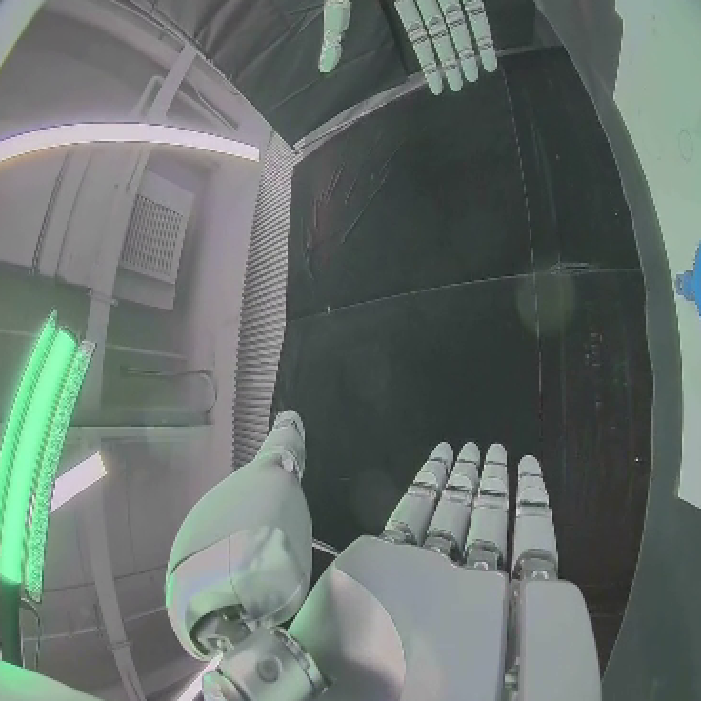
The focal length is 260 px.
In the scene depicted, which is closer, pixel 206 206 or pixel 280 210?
pixel 280 210

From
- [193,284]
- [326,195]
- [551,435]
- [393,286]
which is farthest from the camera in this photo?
[193,284]

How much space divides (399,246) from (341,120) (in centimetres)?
72.9

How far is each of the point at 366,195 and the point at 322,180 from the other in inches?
11.41

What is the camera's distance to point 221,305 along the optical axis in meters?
1.462

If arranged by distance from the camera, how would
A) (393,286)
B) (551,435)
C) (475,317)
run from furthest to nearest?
(393,286) > (475,317) > (551,435)

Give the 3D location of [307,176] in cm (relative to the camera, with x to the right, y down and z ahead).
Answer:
(-22.2, -70.5, 120.9)

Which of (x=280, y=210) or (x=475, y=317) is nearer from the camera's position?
(x=475, y=317)

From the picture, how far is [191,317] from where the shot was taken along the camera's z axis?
1.514 metres

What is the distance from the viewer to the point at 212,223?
1.655m

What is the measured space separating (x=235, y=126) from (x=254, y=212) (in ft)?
3.860

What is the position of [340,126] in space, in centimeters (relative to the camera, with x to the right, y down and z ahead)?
(-6.7, -90.0, 114.1)

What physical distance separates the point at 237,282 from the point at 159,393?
2.342 feet

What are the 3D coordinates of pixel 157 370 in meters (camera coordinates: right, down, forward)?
(-1.180, 0.062, 1.338)

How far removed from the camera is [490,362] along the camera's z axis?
2.210 feet

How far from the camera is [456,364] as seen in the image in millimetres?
727

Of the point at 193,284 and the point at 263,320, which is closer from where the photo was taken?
the point at 263,320

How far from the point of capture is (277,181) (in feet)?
4.504

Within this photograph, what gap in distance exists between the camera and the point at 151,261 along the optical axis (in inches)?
53.52

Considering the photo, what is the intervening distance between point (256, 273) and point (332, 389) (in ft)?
2.427

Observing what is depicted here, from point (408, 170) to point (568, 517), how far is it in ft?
3.492

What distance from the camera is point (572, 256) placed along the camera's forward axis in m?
0.564

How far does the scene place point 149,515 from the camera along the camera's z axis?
3.593 feet
